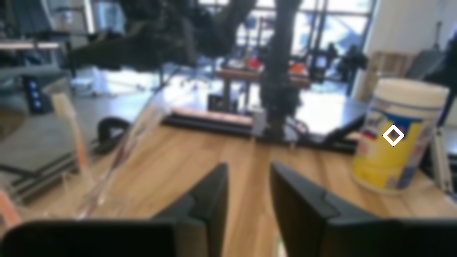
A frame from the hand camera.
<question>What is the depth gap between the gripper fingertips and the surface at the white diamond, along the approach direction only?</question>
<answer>28.1 centimetres.</answer>
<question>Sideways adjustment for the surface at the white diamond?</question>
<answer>Right by 27.7 centimetres.</answer>
